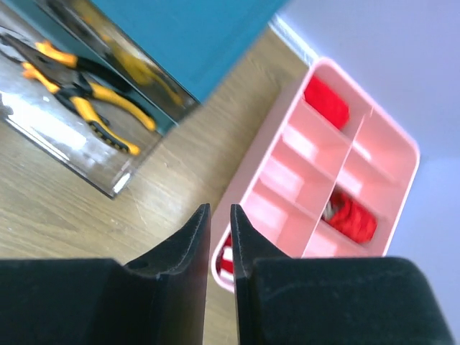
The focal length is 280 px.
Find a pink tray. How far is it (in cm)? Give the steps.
Location: (299, 158)
Endpoints: (245, 156), (391, 236)
Span in pixels = sqrt((391 - 245)^2 + (236 - 156)^2) = 166 px
Real span ≈ 24.1 cm
Depth = focal length * real span / span in pixels = 280 * 24.1 / 166 = 40.7 cm
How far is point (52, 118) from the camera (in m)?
0.306
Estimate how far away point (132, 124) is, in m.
0.340
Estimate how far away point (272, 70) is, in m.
0.422
